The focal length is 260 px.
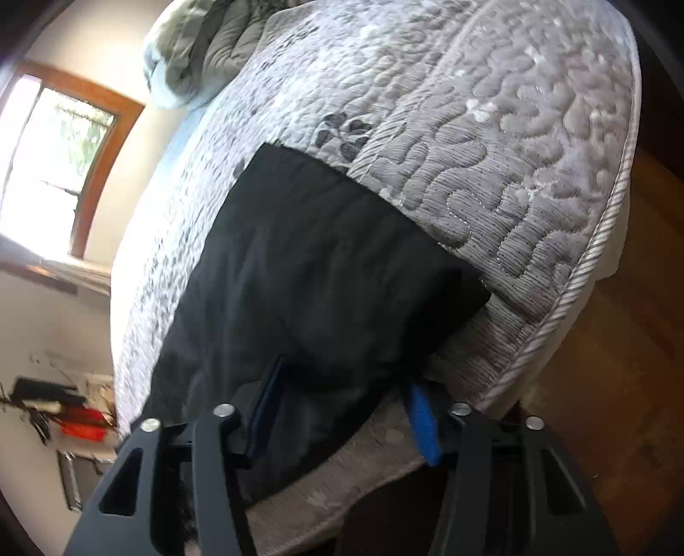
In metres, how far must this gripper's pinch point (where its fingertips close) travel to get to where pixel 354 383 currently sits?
0.031

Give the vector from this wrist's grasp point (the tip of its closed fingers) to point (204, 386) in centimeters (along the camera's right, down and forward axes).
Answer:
(-9.2, 2.7, 2.1)

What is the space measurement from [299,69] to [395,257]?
10.78 inches

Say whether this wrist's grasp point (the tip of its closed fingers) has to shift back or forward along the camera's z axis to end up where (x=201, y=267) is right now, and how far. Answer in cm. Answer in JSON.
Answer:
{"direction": "forward", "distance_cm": 4.8}

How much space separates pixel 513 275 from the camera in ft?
0.272

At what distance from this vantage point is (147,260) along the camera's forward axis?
509 millimetres

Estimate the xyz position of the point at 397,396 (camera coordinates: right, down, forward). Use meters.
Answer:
(0.023, 0.044, 0.102)

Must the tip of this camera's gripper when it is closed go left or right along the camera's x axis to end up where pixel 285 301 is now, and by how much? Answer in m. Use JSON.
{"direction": "left", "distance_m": 0.027}

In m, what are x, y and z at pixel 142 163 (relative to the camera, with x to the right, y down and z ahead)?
(-1.283, -0.818, 1.177)

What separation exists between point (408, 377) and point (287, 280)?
67 millimetres

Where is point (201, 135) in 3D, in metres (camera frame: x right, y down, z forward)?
(-0.332, -0.368, 0.478)

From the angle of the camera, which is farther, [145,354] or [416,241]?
[145,354]

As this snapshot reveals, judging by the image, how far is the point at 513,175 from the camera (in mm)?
84

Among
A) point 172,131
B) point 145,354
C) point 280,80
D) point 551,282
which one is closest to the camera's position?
point 551,282

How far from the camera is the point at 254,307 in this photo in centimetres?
12.9

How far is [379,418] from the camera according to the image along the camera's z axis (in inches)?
4.06

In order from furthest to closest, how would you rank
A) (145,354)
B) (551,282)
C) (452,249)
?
(145,354), (452,249), (551,282)

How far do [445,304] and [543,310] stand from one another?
0.040 m

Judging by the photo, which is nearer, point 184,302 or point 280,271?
point 280,271

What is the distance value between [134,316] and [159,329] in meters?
0.322

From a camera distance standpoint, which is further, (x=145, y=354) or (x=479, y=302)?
(x=145, y=354)

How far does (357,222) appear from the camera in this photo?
4.27 inches

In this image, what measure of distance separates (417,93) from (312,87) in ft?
0.368

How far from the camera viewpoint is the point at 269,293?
12.5 centimetres

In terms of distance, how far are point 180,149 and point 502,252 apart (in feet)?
3.609

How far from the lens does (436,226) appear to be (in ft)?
0.335

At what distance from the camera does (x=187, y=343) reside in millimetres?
174
